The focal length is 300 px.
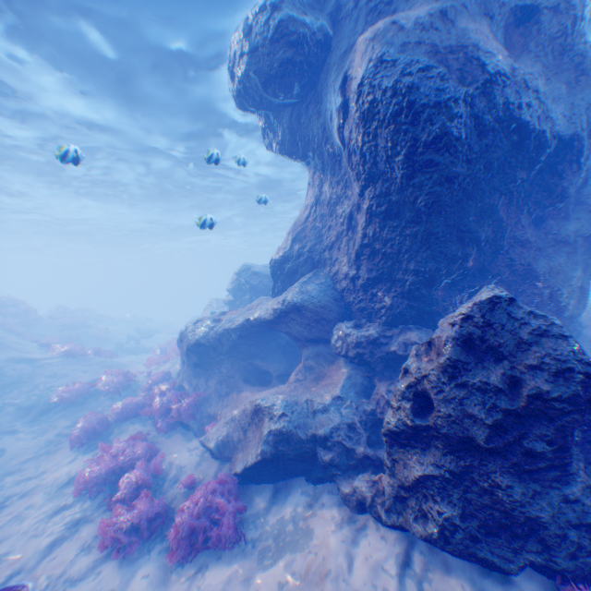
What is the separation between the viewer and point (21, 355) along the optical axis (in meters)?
14.5

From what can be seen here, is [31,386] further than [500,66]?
Yes

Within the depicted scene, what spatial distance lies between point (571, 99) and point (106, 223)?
40318mm

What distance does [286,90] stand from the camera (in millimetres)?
7547

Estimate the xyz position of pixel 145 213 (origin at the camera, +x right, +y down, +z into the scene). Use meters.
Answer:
(-16.08, -8.75, 31.66)

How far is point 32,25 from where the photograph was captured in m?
9.70

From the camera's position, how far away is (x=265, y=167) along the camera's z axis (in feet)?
69.9

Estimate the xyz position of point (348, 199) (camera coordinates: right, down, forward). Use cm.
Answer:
(143, -260, 797)

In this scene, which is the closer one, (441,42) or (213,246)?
(441,42)

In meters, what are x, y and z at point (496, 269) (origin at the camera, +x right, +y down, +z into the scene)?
(4.63, -0.61, 6.81)

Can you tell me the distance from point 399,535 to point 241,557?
2983 millimetres

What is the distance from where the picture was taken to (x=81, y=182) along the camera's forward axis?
2264cm

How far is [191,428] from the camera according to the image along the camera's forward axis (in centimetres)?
952

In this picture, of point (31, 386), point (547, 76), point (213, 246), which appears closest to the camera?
point (547, 76)

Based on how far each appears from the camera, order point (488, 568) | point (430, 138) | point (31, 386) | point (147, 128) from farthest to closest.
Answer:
point (147, 128) → point (31, 386) → point (430, 138) → point (488, 568)

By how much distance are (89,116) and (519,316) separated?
1928cm

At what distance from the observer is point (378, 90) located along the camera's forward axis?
17.0 ft

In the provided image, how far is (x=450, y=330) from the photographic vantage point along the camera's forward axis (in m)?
4.30

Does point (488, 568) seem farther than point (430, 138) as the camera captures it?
No

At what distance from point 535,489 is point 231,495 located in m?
5.76

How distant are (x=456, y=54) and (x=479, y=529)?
7299 millimetres

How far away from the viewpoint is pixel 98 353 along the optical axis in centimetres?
1727

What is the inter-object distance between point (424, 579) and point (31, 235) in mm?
52444
